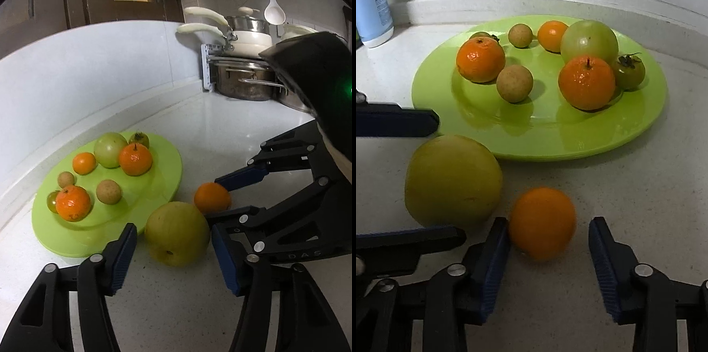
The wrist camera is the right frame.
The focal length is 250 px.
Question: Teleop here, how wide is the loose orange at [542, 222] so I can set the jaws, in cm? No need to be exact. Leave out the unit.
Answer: 3

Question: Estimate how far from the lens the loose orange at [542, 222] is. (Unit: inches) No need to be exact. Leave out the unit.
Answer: 4

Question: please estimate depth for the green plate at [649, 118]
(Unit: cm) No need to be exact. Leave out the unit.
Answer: 16

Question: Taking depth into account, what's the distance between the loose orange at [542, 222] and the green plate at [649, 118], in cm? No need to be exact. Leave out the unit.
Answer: 10

